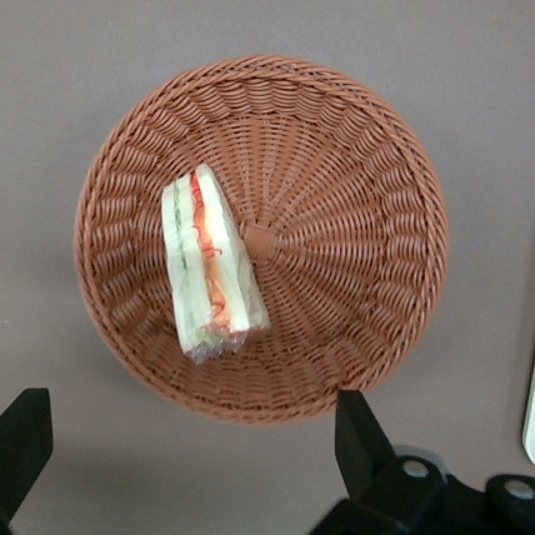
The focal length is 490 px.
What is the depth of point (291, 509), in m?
0.469
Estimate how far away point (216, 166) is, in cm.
41.0
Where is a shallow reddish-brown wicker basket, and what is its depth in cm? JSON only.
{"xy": [325, 175], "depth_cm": 40.6}
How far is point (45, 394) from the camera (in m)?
0.147
